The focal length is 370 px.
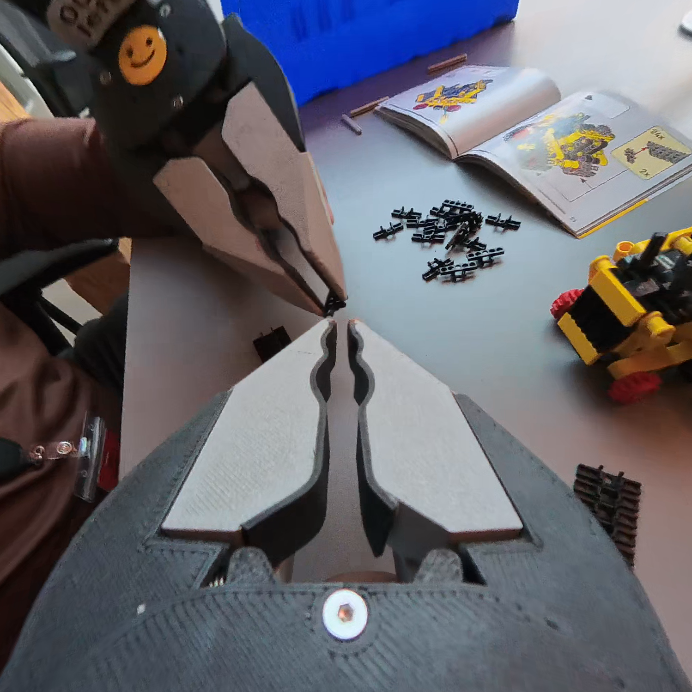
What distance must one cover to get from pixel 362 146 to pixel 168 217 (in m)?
0.21

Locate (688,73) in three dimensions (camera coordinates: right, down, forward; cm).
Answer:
(25.4, -20.2, 28.8)

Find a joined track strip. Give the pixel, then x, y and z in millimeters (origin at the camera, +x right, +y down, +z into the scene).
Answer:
(608, 508), at (98, 62, 138)

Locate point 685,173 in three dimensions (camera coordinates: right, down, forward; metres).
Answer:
(0.202, -0.102, 0.229)

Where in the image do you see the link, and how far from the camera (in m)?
(333, 303), 0.170 m

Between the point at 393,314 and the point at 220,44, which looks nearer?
the point at 220,44

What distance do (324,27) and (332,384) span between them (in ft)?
1.14

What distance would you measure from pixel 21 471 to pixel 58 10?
270 millimetres

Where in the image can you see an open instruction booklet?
(548, 146)

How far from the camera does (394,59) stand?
399mm

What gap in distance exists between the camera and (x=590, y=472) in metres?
0.15

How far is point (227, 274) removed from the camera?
27.2cm

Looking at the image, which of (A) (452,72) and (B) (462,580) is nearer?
(B) (462,580)

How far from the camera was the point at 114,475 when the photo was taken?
0.31 metres

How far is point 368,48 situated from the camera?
1.247ft

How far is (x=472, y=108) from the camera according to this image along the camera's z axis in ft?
0.97

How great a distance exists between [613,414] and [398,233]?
16.3cm

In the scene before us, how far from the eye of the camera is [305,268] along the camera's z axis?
0.26 metres

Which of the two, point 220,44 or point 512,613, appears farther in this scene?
point 220,44

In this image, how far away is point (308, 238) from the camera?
0.524ft
